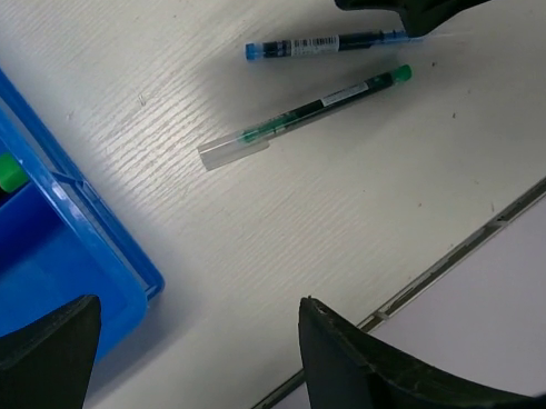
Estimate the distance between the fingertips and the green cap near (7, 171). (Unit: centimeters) 18.0 cm.
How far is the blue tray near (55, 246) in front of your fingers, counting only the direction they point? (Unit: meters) Around 0.105 m to go.
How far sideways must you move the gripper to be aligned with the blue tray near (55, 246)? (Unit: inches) I'd say 3.9 in left.
